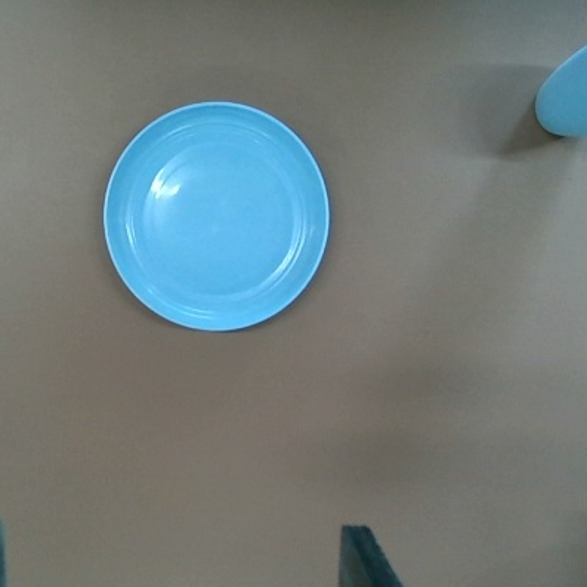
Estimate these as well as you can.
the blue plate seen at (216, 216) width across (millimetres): 201
